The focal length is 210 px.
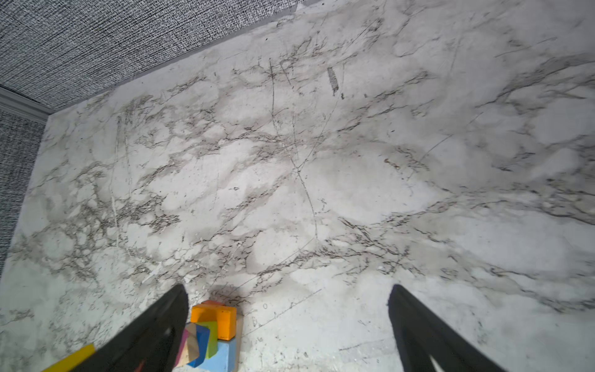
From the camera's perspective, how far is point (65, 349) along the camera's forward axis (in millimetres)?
363

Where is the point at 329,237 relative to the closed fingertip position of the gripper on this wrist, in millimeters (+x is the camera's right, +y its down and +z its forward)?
(50, 15, 157)

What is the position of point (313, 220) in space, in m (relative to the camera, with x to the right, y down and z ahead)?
(0.030, 0.049, 0.263)

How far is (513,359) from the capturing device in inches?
6.94

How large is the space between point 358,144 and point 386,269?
139mm

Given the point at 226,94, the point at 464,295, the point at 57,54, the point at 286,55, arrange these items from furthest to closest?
the point at 57,54
the point at 226,94
the point at 286,55
the point at 464,295

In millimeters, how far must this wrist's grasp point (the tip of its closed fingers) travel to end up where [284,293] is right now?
179

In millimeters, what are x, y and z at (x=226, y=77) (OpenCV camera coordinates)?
(-113, -172, 377)

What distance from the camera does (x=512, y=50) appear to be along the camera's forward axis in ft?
0.747

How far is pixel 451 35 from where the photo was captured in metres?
0.254

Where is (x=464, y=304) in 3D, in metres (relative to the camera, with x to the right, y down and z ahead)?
(0.165, 0.110, 0.195)

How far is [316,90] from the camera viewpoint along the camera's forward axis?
0.305 metres

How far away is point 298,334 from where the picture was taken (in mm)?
238

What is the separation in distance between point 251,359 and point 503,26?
46.8cm

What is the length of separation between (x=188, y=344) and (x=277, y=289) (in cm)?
10.3

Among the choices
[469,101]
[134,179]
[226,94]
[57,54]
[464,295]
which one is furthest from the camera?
[57,54]

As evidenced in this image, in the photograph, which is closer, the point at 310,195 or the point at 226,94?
the point at 310,195

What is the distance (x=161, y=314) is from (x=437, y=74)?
1.080ft

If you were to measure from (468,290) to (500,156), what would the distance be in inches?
5.10

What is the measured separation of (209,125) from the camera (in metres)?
0.366

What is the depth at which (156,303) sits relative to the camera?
0.261 feet

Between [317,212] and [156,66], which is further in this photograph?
[156,66]

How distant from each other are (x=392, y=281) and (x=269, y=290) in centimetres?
14.4

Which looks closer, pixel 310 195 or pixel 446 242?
pixel 446 242

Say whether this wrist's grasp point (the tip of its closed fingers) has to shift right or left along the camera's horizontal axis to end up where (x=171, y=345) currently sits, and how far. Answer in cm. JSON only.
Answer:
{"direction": "left", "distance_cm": 4.6}

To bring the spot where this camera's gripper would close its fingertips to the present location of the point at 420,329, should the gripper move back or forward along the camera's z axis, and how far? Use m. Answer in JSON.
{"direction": "back", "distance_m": 0.022}

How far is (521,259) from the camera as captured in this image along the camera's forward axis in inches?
7.41
